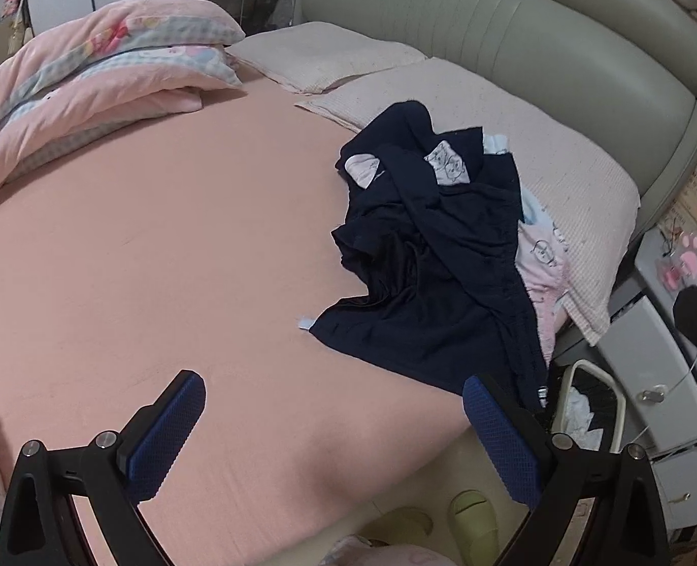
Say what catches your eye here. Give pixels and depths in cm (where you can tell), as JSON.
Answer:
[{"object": "grey-green headboard", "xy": [516, 22]}, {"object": "bin", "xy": [587, 407], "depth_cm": 47.2}, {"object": "pink bed sheet", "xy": [145, 260], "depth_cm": 33.4}, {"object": "crumpled navy garment", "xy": [429, 260], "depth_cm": 32.0}, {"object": "folded pink quilt", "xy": [84, 88]}]

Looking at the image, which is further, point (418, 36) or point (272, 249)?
point (418, 36)

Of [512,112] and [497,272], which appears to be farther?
[512,112]

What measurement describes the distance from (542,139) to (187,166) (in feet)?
2.012

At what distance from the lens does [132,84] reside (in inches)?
16.86

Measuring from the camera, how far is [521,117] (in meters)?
0.484

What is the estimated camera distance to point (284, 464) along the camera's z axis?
228mm

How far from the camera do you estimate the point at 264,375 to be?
27.1 cm

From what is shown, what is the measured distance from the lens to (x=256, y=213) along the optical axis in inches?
15.12

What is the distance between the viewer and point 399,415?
0.849 ft

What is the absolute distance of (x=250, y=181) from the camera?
1.384 feet

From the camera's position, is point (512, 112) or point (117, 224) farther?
point (512, 112)

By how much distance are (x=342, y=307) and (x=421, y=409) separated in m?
0.123

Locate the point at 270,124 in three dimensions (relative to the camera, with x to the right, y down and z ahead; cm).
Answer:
(-14.3, -29.9, 52.6)

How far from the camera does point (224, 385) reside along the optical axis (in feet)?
0.859

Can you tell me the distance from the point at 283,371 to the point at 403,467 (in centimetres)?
13.8

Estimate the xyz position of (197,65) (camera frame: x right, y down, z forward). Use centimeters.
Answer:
(-30.8, -45.7, 48.7)

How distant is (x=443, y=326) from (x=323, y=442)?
0.155 m
